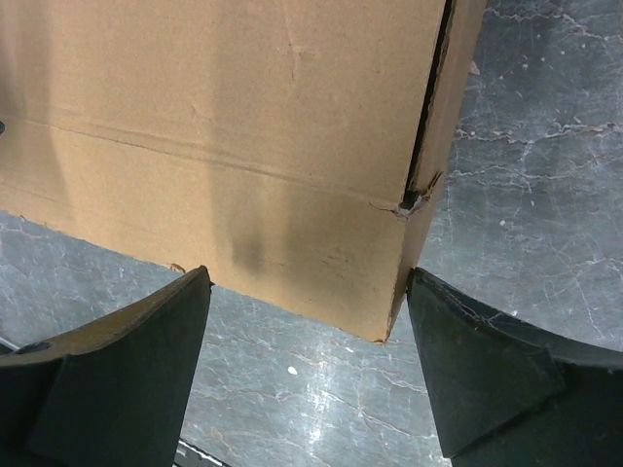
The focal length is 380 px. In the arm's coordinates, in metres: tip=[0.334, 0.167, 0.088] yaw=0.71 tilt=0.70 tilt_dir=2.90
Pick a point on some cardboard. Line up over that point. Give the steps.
Cardboard: pixel (232, 136)
Going straight down, the gripper lands at: (306, 277)
Offset right in the image ~ -0.025 m
Offset up in the image ~ 0.054 m
Image right, in the arm's axes = (cos(yaw), sin(yaw)) = (cos(0.71), sin(0.71)) = (0.758, 0.652)
Image up, in the arm's axes = (-sin(yaw), cos(yaw)) = (-0.652, 0.758)
Move = offset right * image right + offset up * image up = -0.025 * (0.758, 0.652) + 0.054 * (-0.652, 0.758) = (-0.054, 0.025) m
New position = tip + move = (0.334, 0.167) + (-0.054, 0.025) = (0.280, 0.192) m
Distance to move = sqrt((-0.054)**2 + 0.025**2) = 0.060 m
Lined up before the move (within 0.02 m)? 0.060 >= 0.02, so no
